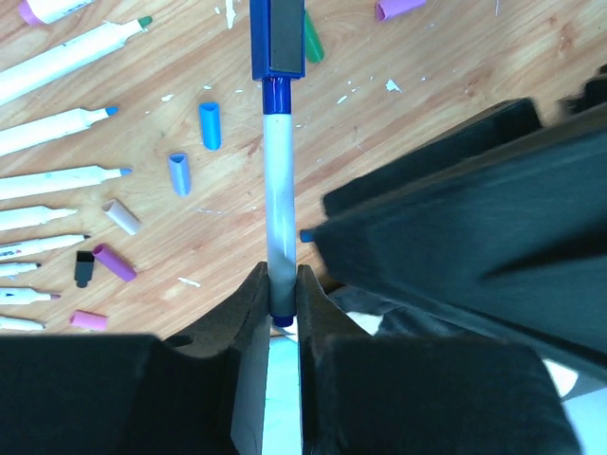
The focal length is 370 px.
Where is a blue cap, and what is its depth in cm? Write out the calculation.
Pixel: (177, 160)
Opposite edges: (176, 154), (184, 196)
Size in the image = sqrt((184 - 176)^2 + (196 - 154)^2) = 43 px
True size: about 3.2 cm
Distance from the camera = focal length * true size / size in the image = 370 * 3.2 / 43 = 27.5 cm
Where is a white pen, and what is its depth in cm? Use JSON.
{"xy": [70, 122], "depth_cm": 21.7}
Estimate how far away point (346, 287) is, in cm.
37.7
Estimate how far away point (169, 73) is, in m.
0.224
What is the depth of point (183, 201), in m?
0.292
